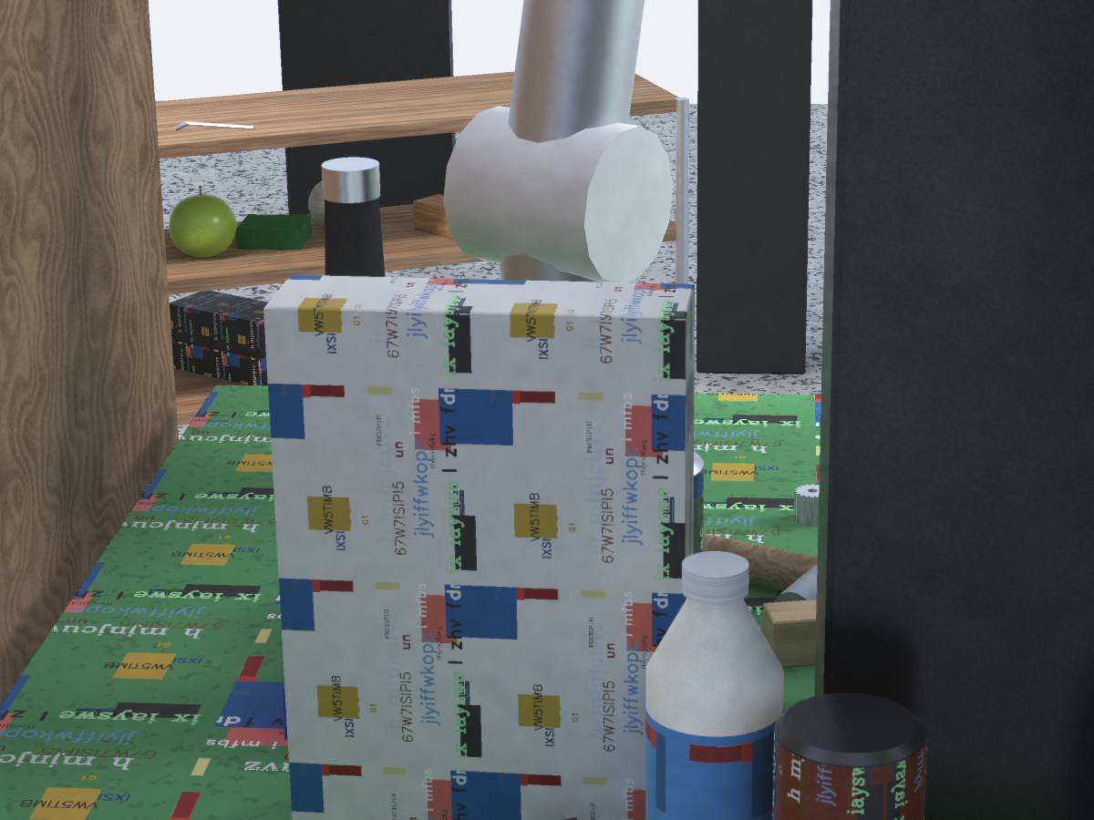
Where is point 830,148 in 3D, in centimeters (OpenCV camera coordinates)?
(13.3, -12.2, 116.2)

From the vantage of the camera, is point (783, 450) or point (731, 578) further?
point (783, 450)

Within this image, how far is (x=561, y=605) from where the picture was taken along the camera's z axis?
116.9 cm

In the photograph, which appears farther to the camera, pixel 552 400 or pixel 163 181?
pixel 163 181

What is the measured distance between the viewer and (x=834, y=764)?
1.051 m

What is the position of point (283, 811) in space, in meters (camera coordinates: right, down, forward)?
(-0.134, 0.204, 1.263)

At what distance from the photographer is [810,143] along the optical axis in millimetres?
5432

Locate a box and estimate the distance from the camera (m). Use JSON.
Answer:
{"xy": [476, 538], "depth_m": 1.164}

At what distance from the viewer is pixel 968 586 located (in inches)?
43.40

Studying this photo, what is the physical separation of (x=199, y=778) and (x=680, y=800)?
29.8 centimetres

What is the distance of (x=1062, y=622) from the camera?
1.104m

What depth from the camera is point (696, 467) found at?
137.9 cm

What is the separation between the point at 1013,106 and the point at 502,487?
0.968ft

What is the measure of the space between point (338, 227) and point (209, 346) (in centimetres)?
135.9

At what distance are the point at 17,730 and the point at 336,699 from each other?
9.56 inches

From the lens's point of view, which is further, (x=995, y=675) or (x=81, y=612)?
(x=81, y=612)

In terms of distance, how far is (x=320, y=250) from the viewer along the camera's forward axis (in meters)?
2.589

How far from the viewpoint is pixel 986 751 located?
3.702 feet
